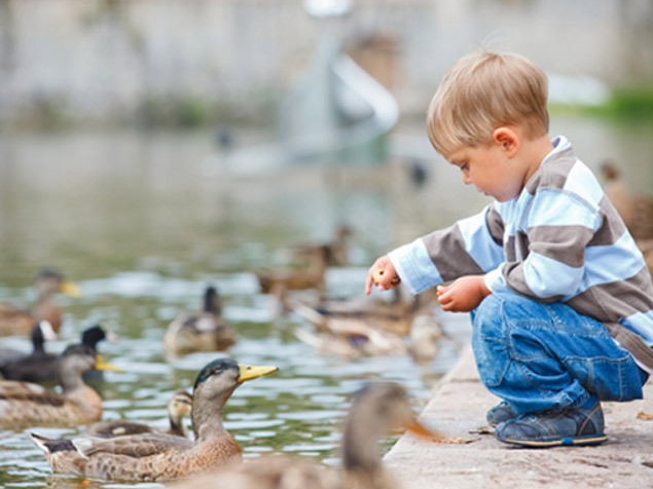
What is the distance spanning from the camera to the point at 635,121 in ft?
152

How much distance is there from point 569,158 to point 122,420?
2.64 m

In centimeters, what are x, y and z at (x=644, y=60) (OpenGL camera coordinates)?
(1477, 858, -5233)

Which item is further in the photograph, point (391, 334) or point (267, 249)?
point (267, 249)

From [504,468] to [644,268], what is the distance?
83 centimetres

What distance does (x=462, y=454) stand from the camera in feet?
12.0

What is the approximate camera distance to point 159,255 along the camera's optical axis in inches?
473

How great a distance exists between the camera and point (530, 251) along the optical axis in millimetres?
3616

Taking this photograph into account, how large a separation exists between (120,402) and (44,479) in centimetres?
147

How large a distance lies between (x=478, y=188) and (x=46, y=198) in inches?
613

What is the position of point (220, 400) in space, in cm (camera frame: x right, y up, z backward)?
(-47, -70, -502)

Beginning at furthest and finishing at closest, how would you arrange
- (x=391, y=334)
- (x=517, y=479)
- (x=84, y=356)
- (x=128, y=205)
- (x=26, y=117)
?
(x=26, y=117)
(x=128, y=205)
(x=391, y=334)
(x=84, y=356)
(x=517, y=479)

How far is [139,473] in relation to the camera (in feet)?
15.6

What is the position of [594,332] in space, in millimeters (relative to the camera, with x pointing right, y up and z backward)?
(869, -285, -3644)

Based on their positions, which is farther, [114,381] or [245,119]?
[245,119]

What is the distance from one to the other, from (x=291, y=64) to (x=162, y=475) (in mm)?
43436

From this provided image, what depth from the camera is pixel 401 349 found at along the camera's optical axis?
751 cm

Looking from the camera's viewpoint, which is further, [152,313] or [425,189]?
[425,189]

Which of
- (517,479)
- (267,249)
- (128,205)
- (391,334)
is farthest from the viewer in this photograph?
(128,205)

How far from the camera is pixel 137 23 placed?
163ft

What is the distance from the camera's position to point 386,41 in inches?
1277

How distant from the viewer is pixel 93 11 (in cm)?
4958

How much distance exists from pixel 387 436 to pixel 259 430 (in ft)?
2.42
